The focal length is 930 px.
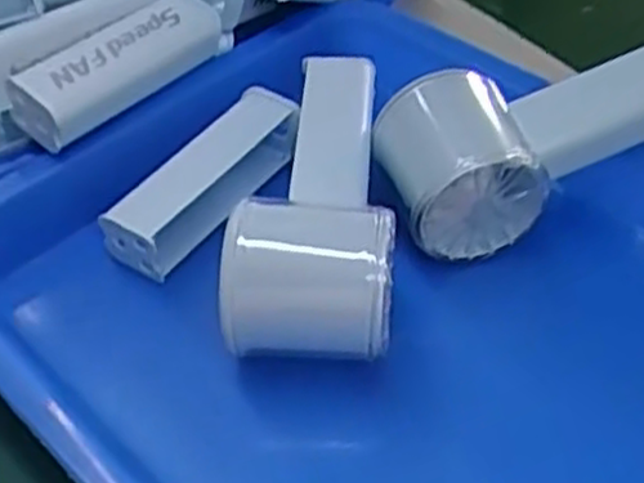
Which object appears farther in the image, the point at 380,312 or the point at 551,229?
the point at 551,229

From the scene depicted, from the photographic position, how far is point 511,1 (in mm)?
1199

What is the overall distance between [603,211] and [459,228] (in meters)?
0.059

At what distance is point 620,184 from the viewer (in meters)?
0.377

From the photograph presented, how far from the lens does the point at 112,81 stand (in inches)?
15.86

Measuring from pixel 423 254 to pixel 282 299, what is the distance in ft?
0.231

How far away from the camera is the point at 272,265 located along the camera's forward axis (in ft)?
1.069

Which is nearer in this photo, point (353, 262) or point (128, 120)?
point (353, 262)

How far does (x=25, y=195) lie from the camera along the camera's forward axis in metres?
0.388

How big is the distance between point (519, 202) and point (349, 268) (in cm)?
8.7

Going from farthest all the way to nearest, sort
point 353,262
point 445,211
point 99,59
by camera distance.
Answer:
point 99,59, point 445,211, point 353,262

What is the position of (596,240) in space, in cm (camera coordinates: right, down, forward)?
(11.0, 0.0, 37.9)

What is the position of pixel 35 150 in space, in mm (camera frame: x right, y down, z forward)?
(-127, -41, 412)

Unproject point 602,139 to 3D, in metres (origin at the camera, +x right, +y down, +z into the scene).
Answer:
(0.110, -0.040, 0.373)

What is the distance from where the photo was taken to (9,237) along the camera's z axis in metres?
0.388

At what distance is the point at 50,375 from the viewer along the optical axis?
14.32 inches

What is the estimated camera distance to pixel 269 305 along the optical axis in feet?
1.092

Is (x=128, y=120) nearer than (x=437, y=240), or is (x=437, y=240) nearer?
(x=437, y=240)

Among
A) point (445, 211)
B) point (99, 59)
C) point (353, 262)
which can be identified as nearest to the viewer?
point (353, 262)

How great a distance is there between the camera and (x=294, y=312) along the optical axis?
1.093ft

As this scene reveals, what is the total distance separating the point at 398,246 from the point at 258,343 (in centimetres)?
7.0
